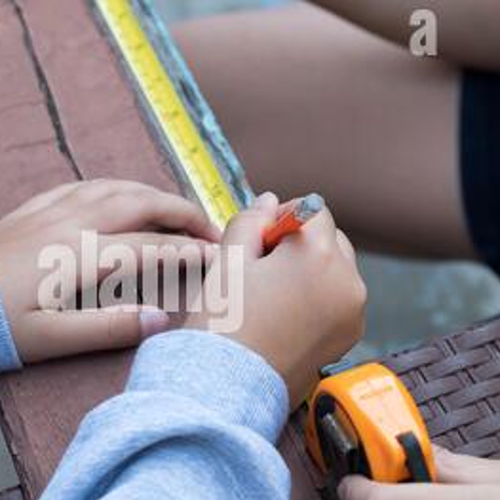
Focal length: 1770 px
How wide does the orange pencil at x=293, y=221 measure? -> 0.011 metres
